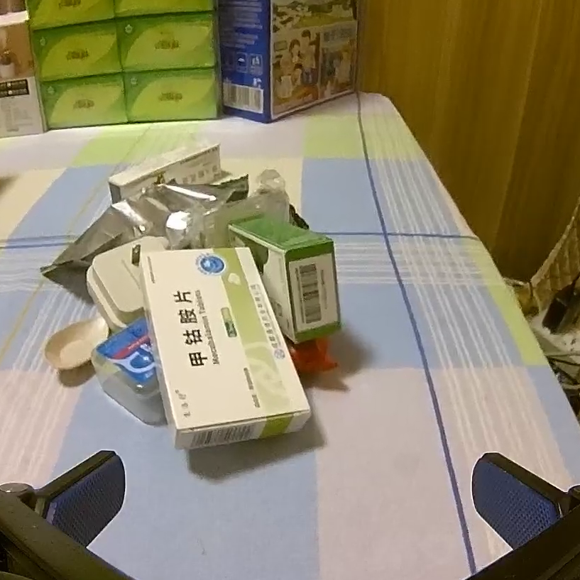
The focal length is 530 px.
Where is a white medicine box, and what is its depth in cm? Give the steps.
Position in the image: (223, 346)
Opposite edges: (155, 354), (281, 329)
Size in the image = √((281 - 155)² + (354 - 329)²) = 128 px
True size ≈ 7.3 cm
Distance from the camera = focal length · true size / size in the image = 530 · 7.3 / 128 = 30.2 cm
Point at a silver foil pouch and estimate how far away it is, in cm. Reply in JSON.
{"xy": [145, 222], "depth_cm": 42.7}
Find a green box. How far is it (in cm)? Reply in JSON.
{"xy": [294, 272], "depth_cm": 29.5}
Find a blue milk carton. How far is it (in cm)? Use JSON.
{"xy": [290, 20], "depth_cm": 63.6}
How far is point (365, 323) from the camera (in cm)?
38.2
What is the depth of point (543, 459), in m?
0.284
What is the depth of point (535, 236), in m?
1.042
